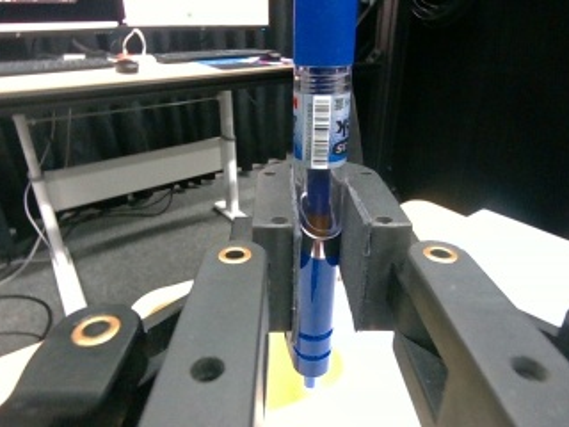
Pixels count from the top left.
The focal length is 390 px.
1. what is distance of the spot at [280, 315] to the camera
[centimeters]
9cm
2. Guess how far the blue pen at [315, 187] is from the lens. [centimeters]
8cm
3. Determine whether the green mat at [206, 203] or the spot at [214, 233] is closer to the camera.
No green mat in this image
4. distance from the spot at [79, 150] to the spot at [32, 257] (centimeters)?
48cm
